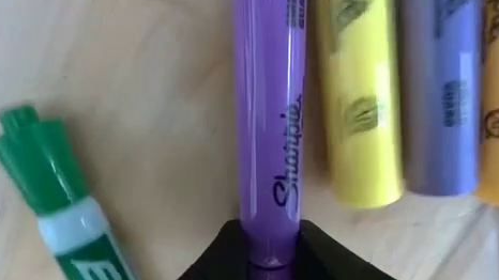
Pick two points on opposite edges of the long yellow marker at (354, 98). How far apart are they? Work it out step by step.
Real size: about 1.9 cm
Edge pixels: (325, 100), (398, 96)
Size in pixels = sqrt((398 - 325)^2 + (100 - 96)^2) = 73 px
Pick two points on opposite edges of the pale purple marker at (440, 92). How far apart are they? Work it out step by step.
Real size: about 1.9 cm
Edge pixels: (402, 92), (479, 92)
Size in pixels = 479 - 402 = 77 px
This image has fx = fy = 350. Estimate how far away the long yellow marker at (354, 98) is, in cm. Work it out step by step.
Depth = focal length * real size / size in pixels = 350 * 1.9 / 73 = 9.1 cm
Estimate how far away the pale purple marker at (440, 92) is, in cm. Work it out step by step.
Depth = focal length * real size / size in pixels = 350 * 1.9 / 77 = 8.6 cm
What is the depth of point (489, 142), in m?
0.10
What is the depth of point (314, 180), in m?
0.11
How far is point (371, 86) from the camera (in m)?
0.09
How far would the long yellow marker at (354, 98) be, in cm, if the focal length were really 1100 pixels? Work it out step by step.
Depth = focal length * real size / size in pixels = 1100 * 1.9 / 73 = 28.6 cm
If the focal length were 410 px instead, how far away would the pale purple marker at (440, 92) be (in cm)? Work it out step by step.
Depth = focal length * real size / size in pixels = 410 * 1.9 / 77 = 10.1 cm
